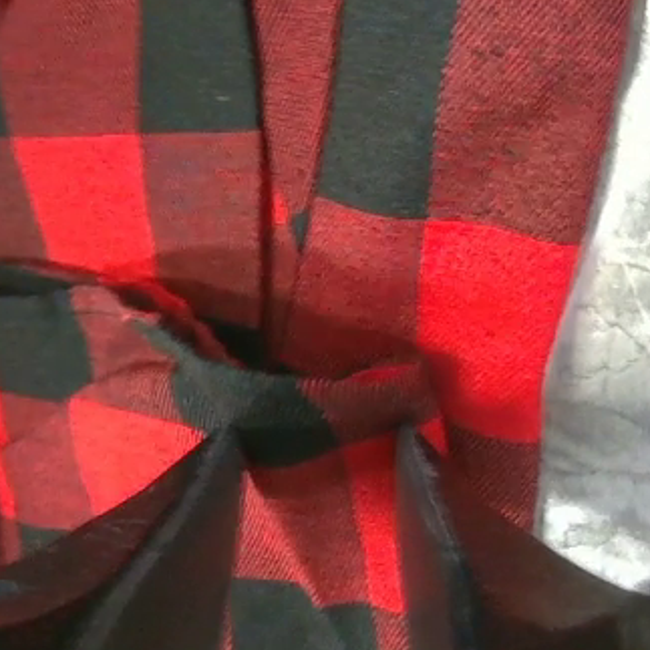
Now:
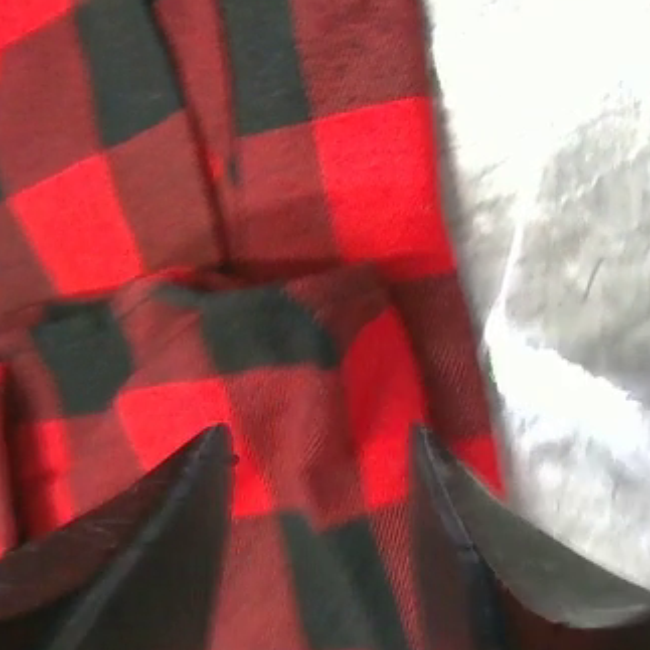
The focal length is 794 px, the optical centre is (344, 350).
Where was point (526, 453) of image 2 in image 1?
[560, 529]
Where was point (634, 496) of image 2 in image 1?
out of view
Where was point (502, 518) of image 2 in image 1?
on the gripper
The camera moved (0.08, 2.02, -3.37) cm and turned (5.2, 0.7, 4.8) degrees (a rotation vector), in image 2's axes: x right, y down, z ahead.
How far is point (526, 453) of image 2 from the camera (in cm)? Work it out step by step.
In image 1: (560, 529)
Lens distortion: small
Without the rotation = (560, 529) rotated by (-5.2, -0.7, -4.8) degrees = (572, 587)
Disparity in y = 587 - 453 = 134 px
Pixels from centre = 587 - 350 = 237 px
Depth = (focal length * move down - pixels from centre * move ahead) / disparity = (794 * 2.02 - 237 * (-3.37)) / 134 = (1603.88 - (-798.69)) / 134 = 2402.57 / 134 = 17.9 cm
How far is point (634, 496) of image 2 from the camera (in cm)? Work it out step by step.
In image 1: out of view, so can't triangulate
Depth by eye ≈ 16.8 cm
